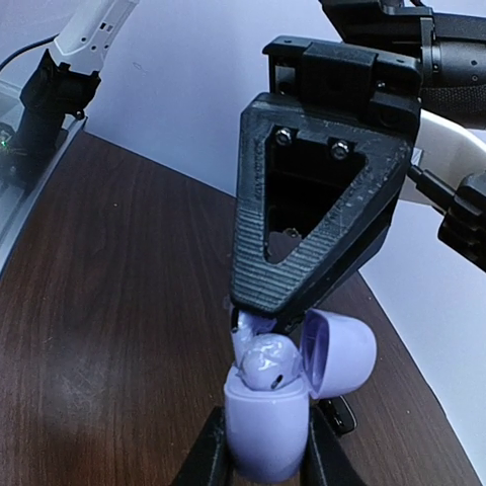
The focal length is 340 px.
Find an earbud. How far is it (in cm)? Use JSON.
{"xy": [271, 361], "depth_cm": 7.5}
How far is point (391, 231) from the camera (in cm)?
82.7
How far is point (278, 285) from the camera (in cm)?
9.6
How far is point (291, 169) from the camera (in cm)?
12.9
